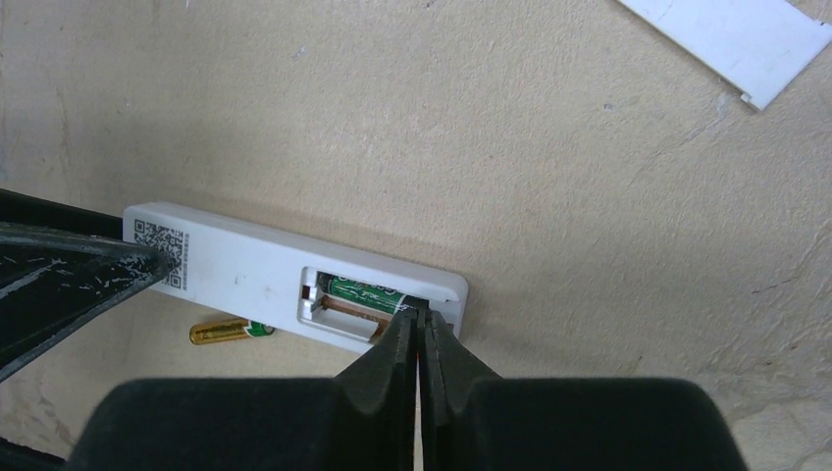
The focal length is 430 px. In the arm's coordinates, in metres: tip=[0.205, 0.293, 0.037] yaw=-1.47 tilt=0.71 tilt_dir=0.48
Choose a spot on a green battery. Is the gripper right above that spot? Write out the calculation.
Green battery: pixel (380, 298)
Spot straight below the gripper: (438, 296)
Error right in the image: about -0.016 m
Error up in the image: about 0.004 m
Image right, in the arm's axes = (cos(yaw), sin(yaw)) = (cos(-1.47), sin(-1.47)) = (0.101, -0.995)
Image up, in the arm's axes = (-sin(yaw), cos(yaw)) = (0.995, 0.101)
Move = error right * image right + error up * image up = -0.016 * (0.101, -0.995) + 0.004 * (0.995, 0.101) = (0.002, 0.016) m
Goal = tip + move = (0.205, 0.293) + (0.002, 0.016) = (0.207, 0.309) m
Length of the move = sqrt(0.002^2 + 0.016^2) = 0.016 m
Lined up (within 0.02 m)? 0.016 < 0.02, so yes
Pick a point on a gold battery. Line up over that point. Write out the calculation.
Gold battery: pixel (237, 329)
Spot straight below the gripper: (438, 296)
Error right in the image: about -0.091 m
Error up in the image: about -0.020 m
Image right, in the arm's axes = (cos(yaw), sin(yaw)) = (cos(-1.47), sin(-1.47)) = (0.101, -0.995)
Image up, in the arm's axes = (-sin(yaw), cos(yaw)) = (0.995, 0.101)
Move = error right * image right + error up * image up = -0.091 * (0.101, -0.995) + (-0.020) * (0.995, 0.101) = (-0.029, 0.089) m
Goal = tip + move = (0.205, 0.293) + (-0.029, 0.089) = (0.176, 0.382) m
Length of the move = sqrt((-0.029)^2 + 0.089^2) = 0.094 m
Lined up before moving (within 0.02 m)? 0.094 >= 0.02, so no
